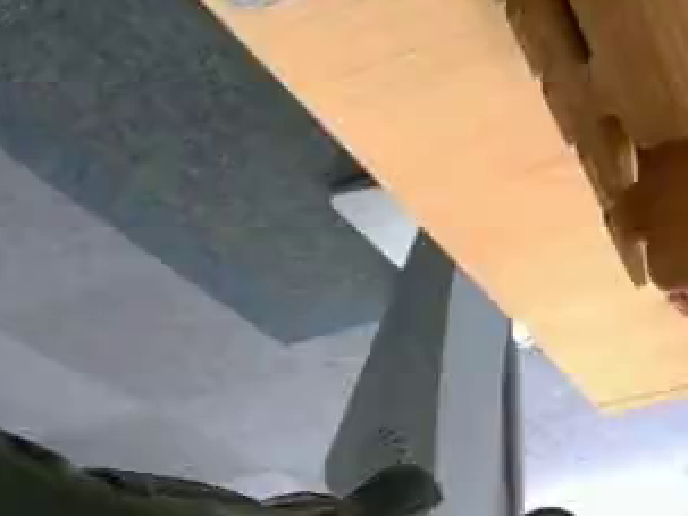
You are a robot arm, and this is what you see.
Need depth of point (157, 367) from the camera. 2.40m.
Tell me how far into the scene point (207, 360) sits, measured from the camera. 2.35m.
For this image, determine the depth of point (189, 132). 1.68m.
